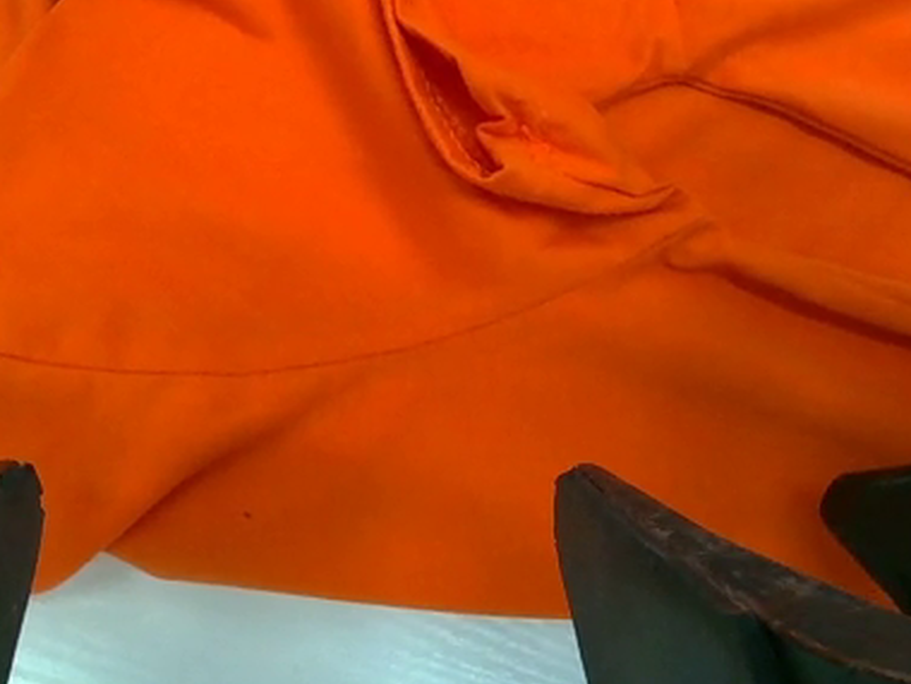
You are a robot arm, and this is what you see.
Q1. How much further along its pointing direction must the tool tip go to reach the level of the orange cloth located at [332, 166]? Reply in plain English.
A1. Looking down the gripper's axis, the fingertips are behind the orange cloth located at [332, 166] by 4.2 in.

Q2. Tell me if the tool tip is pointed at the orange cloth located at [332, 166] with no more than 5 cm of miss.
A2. yes

